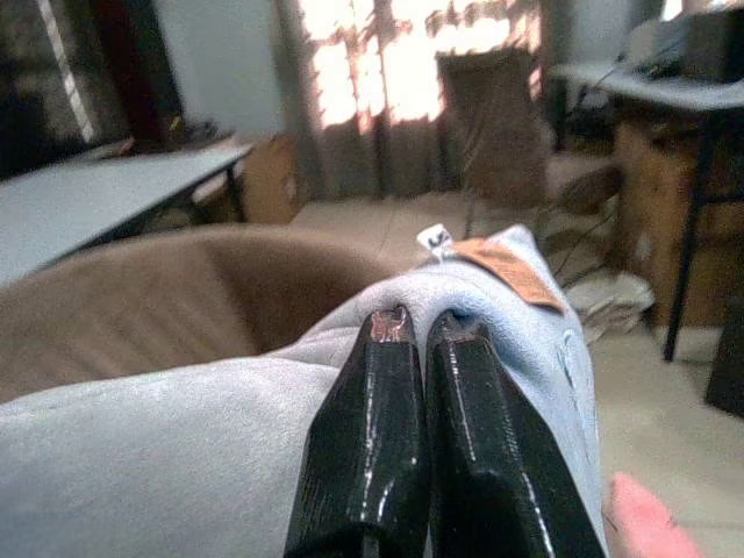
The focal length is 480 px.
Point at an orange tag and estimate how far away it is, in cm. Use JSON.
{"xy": [496, 258], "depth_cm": 15.3}
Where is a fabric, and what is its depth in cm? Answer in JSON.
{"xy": [174, 462], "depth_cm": 10.5}
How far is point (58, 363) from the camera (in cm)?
53.0
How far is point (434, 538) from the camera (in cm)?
6.5
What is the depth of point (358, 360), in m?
0.074
